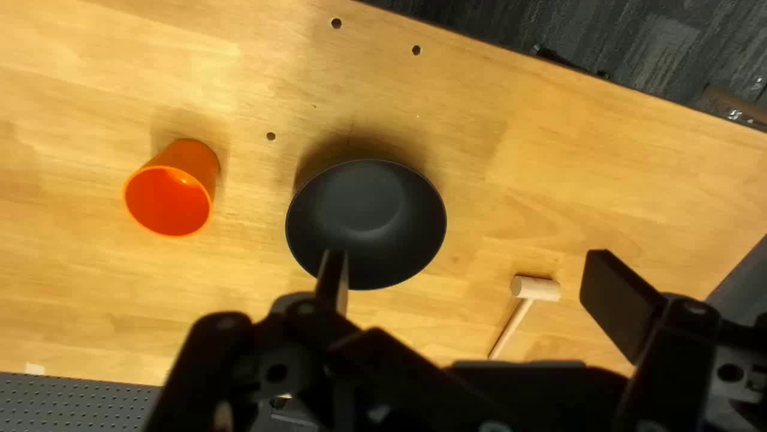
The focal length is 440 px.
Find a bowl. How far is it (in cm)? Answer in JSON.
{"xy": [368, 219], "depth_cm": 52.1}
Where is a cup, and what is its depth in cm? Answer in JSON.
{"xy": [171, 192], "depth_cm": 45.2}
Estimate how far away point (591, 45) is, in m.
1.270
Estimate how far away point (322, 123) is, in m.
0.460
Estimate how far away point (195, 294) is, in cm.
57.8
